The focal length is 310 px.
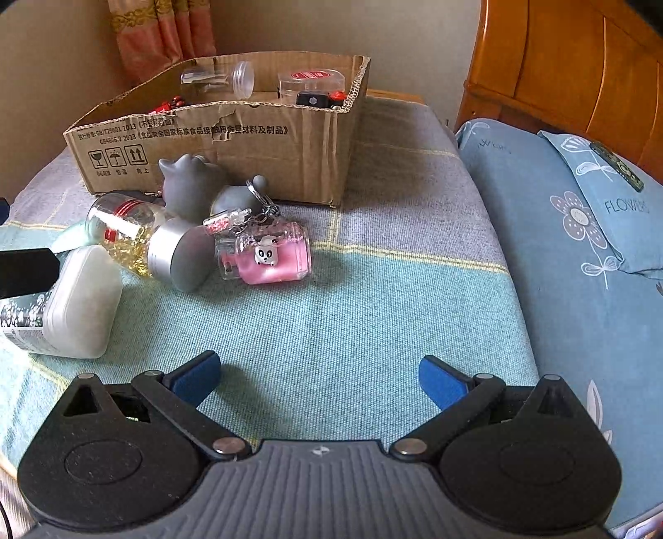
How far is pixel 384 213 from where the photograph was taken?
225mm

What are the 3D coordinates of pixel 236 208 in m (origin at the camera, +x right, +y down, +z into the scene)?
(-0.050, -0.046, 0.176)

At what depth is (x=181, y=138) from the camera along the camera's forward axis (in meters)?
0.184

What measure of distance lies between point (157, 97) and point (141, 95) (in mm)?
33

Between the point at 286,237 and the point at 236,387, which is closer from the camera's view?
the point at 236,387

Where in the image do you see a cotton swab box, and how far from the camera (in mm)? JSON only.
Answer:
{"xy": [71, 307], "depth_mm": 127}

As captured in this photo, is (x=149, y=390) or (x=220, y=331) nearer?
(x=149, y=390)

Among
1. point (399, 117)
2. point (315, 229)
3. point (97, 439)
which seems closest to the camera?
point (97, 439)

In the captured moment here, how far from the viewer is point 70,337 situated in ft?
0.412

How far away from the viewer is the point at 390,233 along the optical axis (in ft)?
0.695

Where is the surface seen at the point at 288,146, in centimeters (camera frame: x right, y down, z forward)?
(-2.1, -8.8, 18.3)

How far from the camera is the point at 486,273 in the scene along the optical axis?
19.3 cm

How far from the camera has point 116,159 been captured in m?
0.202

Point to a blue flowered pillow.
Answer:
[601,216]

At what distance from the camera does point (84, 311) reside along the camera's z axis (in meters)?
0.136

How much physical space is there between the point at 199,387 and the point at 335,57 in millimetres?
397

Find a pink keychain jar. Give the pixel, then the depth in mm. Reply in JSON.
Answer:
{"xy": [269, 257], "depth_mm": 166}

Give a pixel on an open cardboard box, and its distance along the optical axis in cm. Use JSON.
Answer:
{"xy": [216, 145], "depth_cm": 18.8}

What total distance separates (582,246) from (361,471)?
54.1 cm

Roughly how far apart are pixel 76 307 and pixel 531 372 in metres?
0.264

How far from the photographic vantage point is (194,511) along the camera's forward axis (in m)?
0.034
